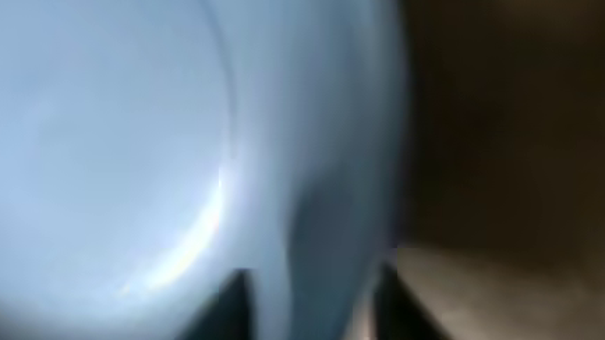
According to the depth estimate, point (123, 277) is 5.0 inches from the camera.
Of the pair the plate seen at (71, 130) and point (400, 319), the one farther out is the plate seen at (71, 130).
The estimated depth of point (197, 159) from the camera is 4.6 inches.
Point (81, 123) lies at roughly 4.9 inches from the camera.
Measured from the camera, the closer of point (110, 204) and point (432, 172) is point (432, 172).
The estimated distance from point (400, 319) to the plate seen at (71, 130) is 4.0 inches.
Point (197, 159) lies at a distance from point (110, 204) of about 1.2 inches.
